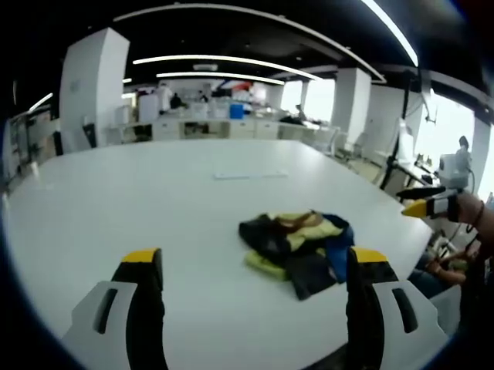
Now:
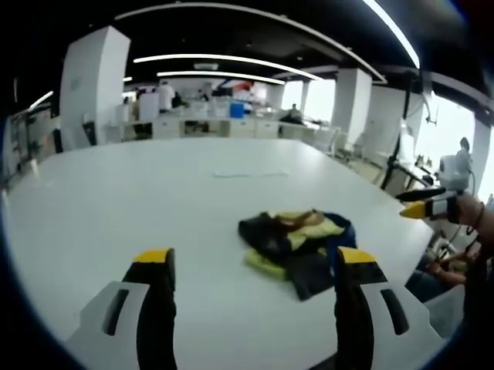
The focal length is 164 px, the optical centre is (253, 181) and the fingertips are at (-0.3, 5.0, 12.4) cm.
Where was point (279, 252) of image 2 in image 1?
[279, 253]
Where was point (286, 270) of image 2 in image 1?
[286, 270]
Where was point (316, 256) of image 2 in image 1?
[314, 256]
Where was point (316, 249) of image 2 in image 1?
[315, 250]
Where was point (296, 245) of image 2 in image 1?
[295, 246]
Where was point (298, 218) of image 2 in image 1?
[297, 219]
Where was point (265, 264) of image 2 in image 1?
[264, 264]
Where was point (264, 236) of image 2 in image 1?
[264, 237]
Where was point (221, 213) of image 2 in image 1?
[221, 215]
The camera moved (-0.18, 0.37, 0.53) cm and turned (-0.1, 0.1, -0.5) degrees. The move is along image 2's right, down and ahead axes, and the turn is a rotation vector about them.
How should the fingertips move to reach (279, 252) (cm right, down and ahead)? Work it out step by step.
Same point in image 1: (279, 253)
Lens distortion: small
Corrected for the turn = (279, 253) rotated by (0.1, -0.1, 0.5) degrees = (278, 253)
Disparity in x = 278 - 279 = -1 px, too small to triangulate
Depth by eye: about 25.7 cm
Right of the camera: about 4.5 cm
Down from the camera: about 12.0 cm
From the fingertips = (right, down, depth) - fingertips = (4.5, 12.0, 25.7) - (-0.3, 5.0, 12.4) = (4.8, 7.0, 13.3) cm
Between the fingers? no
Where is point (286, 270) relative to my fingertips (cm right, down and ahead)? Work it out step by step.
Same point in image 1: (286, 270)
Lens distortion: too large to triangulate
Depth by eye: about 23.7 cm
Right of the camera: about 5.5 cm
Down from the camera: about 14.5 cm
From the fingertips = (right, down, depth) - fingertips = (5.5, 14.5, 23.7) - (-0.3, 5.0, 12.4) = (5.8, 9.5, 11.3) cm
Between the fingers? no
